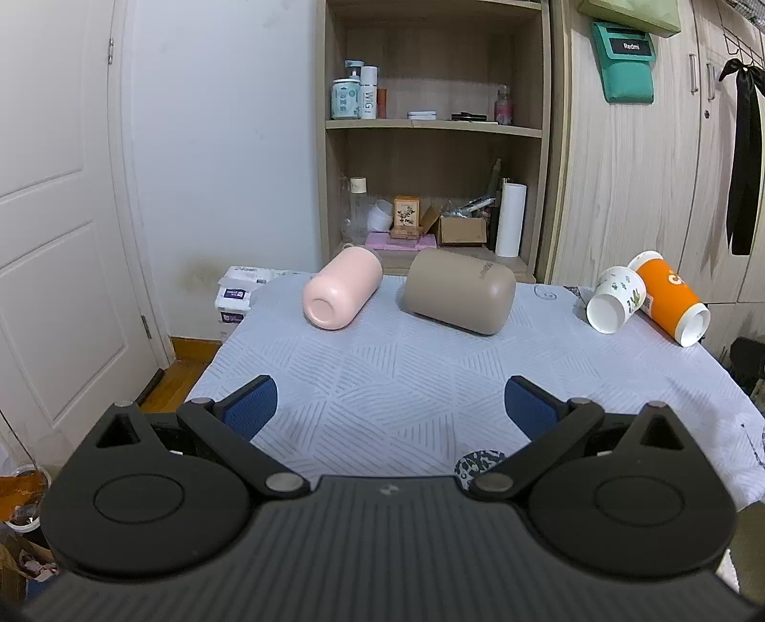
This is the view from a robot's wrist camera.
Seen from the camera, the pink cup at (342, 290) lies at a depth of 35 cm.
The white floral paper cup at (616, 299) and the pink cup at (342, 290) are 30 cm apart.
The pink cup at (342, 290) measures 6 cm across.
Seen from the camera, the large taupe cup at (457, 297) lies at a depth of 35 cm.
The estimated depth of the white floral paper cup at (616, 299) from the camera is 34 cm.
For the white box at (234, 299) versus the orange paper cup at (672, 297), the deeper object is the white box.
